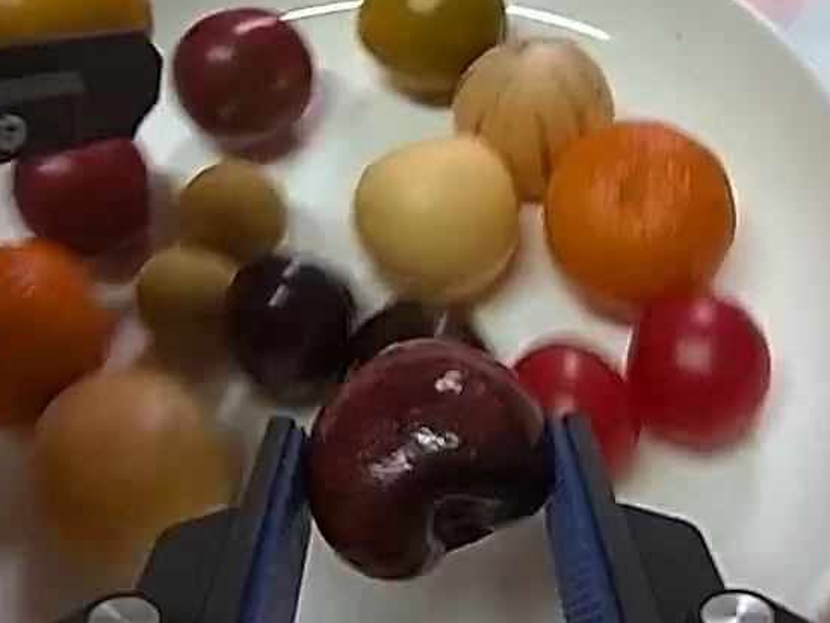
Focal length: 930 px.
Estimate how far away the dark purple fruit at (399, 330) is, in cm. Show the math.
Real size ≈ 2.6 cm
Edge pixels: (353, 336), (470, 322)
Size in the image = √((470 − 353)² + (336 − 322)²) = 118 px
Distance = focal length × real size / size in the image = 930 × 2.6 / 118 = 20.5 cm
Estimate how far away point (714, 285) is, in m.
0.22
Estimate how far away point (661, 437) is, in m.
0.19
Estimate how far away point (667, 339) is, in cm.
18.9
